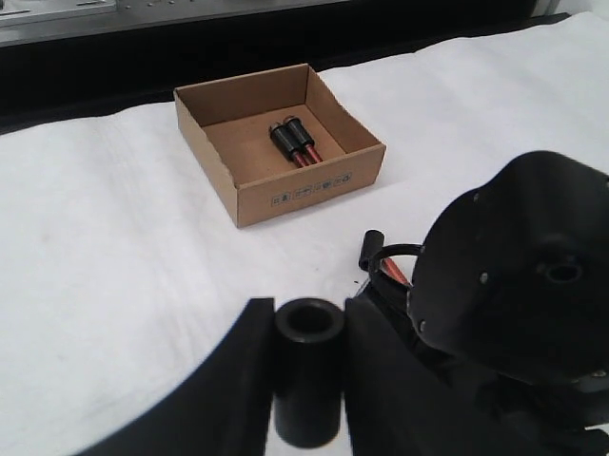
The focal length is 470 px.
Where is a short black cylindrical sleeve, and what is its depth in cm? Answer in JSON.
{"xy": [309, 381], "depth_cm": 10.4}
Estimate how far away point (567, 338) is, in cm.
14.5
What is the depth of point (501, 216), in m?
0.15
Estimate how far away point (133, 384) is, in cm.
31.8
